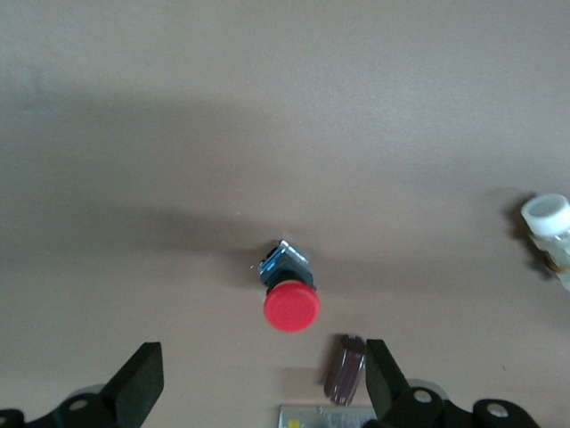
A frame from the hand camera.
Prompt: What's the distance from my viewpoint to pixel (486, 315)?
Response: 33.7 centimetres

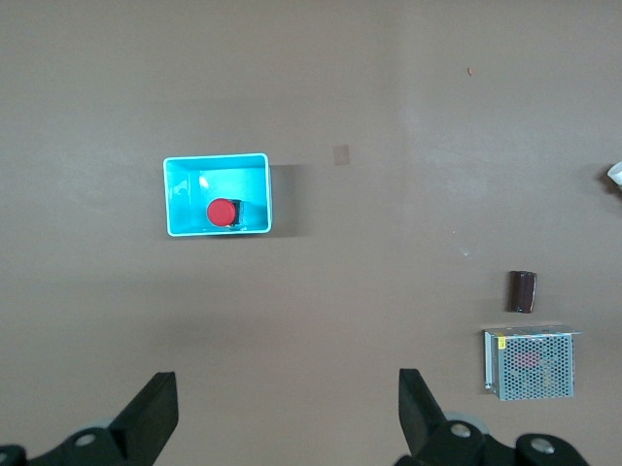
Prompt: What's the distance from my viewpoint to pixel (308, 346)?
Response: 58.9 centimetres

